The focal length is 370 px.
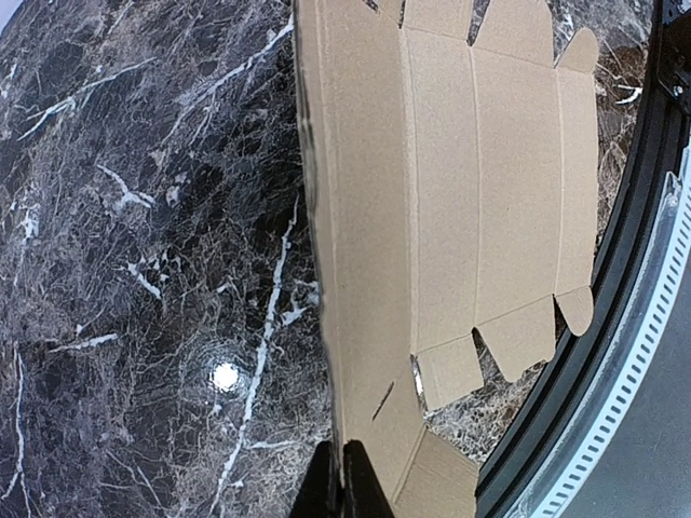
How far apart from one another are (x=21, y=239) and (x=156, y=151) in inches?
6.59

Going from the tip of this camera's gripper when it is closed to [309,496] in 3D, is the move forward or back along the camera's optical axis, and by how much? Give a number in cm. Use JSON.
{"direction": "back", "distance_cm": 2.8}

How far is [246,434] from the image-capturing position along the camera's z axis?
26.3 cm

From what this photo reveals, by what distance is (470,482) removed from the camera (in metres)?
0.188

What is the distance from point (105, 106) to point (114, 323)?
18.9 centimetres

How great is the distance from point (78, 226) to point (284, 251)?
0.185m

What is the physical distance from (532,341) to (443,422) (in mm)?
95

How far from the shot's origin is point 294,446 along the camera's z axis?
0.264 meters

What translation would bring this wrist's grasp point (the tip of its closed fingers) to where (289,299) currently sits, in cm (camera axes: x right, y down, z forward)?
(-3.6, -2.6, 17.3)

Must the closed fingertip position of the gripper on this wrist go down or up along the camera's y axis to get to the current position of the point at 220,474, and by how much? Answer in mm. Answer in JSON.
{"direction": "down", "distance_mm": 123}

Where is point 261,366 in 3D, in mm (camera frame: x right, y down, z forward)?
(-55, 78, 264)

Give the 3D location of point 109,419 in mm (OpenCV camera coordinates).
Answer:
(-198, 138, 261)

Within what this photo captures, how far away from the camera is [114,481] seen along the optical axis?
0.260 meters

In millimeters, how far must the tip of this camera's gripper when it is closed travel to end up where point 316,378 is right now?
177

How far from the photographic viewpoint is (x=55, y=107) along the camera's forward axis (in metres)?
0.264

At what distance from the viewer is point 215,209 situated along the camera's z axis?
265 millimetres

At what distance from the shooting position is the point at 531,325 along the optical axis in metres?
0.257

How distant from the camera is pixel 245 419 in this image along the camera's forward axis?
0.263m

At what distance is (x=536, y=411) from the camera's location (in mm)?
267

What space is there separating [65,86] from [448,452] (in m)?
0.447

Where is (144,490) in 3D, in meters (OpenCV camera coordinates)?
(-0.175, 0.209, 0.260)

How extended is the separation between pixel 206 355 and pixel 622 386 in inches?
14.74
